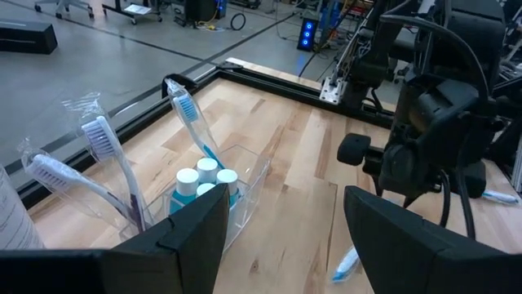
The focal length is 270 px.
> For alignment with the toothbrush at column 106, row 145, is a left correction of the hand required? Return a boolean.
True
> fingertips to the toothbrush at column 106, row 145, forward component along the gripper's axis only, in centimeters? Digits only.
8.0
